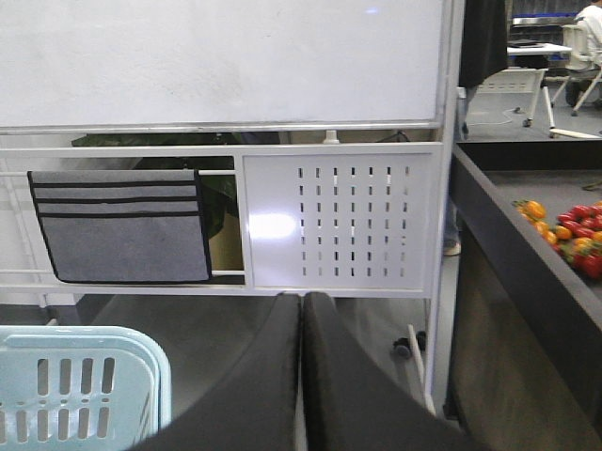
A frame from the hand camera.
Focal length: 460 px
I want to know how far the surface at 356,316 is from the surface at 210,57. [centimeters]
112
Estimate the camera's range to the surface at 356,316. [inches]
68
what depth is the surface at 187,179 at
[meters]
1.06
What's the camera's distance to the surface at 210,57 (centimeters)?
96
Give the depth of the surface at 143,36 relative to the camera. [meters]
0.96
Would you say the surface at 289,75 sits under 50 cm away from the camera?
No.
